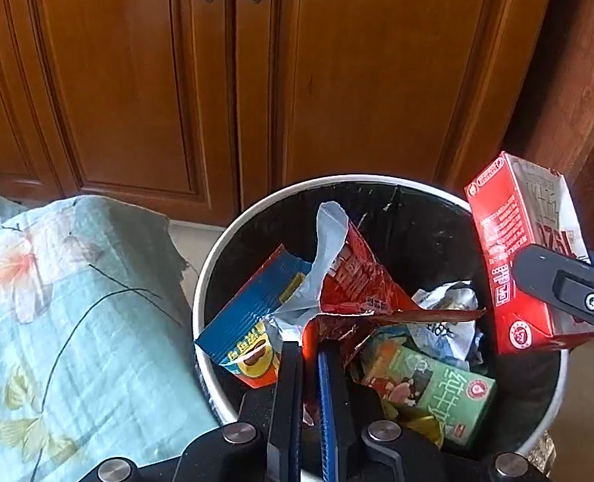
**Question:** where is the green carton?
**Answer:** in the trash bin

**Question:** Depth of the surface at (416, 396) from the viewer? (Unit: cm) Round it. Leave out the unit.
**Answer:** 24

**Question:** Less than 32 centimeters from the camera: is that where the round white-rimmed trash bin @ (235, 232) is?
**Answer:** yes

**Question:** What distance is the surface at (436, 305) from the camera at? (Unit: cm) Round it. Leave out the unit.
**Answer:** 26

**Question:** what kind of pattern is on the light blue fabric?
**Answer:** it has a floral print with flowers, leaves and thin dark stems.

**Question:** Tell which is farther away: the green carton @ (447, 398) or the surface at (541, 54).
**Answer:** surface at (541, 54)

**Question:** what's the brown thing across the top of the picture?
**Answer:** wooden cabinet doors

